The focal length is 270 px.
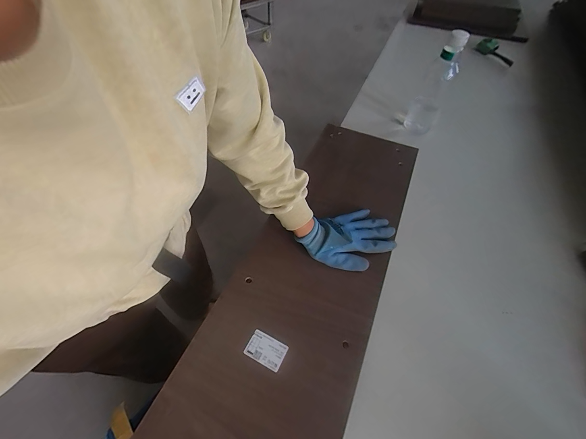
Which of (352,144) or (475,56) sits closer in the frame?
(352,144)

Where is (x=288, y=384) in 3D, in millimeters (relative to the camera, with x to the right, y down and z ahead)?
(-6, 244, 406)

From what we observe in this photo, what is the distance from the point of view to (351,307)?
47.3 centimetres

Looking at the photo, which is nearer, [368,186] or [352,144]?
[368,186]

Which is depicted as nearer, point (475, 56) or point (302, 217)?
point (302, 217)

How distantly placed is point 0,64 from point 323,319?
1.489 ft

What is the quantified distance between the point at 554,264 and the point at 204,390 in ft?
3.11

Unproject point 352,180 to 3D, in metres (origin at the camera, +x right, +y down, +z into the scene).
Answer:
(0.145, -0.096, 0.674)

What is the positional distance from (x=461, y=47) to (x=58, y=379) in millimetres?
1268

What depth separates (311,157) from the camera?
0.72 metres

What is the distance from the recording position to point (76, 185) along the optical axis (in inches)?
6.85

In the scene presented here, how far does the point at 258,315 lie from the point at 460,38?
0.77m

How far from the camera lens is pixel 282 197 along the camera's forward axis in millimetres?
449

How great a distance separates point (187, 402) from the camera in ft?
1.28

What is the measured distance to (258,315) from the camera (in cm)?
46.1

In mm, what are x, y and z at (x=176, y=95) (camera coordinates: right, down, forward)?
(-97, -104, 229)

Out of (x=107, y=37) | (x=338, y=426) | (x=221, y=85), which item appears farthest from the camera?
(x=338, y=426)

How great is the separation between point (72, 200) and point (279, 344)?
13.97 inches

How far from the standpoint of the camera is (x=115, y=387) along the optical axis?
2.381 ft

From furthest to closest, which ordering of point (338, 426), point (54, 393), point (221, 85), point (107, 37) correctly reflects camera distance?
point (54, 393), point (338, 426), point (221, 85), point (107, 37)

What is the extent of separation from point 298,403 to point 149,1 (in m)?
0.47

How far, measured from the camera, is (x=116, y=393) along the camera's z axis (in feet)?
2.36

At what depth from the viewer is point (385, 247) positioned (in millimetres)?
522
